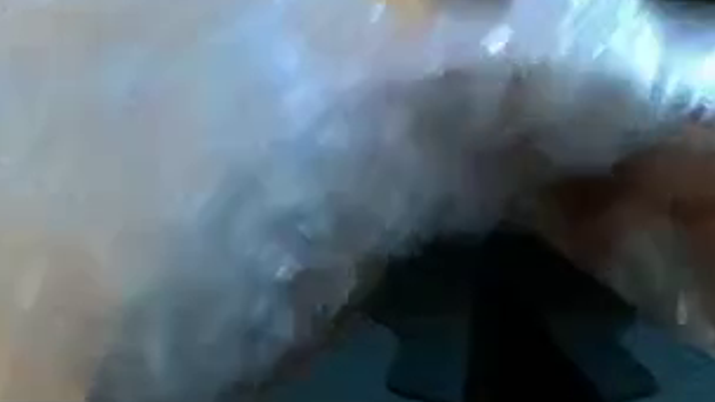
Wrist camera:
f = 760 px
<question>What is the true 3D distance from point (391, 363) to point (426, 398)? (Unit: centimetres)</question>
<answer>~0.6 cm</answer>
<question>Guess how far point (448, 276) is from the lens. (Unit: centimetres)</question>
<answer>~8.2 cm</answer>
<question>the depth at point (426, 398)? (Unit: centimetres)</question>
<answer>~5.6 cm</answer>
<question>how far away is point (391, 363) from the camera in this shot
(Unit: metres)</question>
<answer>~0.061 m</answer>
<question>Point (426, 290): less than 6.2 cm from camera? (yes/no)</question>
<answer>No</answer>
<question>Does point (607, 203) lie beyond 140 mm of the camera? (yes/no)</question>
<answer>No</answer>
